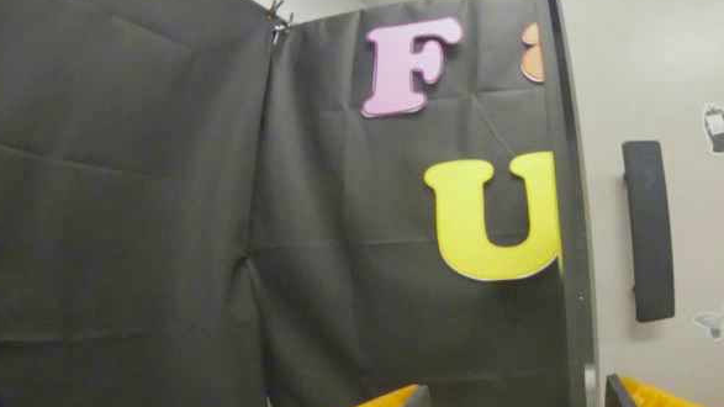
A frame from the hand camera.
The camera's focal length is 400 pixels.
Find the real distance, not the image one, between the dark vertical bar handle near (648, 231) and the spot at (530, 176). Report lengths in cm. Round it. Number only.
65

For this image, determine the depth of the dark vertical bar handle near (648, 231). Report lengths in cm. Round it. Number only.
28

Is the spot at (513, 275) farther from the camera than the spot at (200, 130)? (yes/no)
No.

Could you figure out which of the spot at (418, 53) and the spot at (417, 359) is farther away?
spot at (418, 53)

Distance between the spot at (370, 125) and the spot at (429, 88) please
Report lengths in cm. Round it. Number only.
21

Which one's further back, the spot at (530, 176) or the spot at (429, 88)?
spot at (429, 88)

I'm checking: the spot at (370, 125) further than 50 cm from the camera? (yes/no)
Yes.

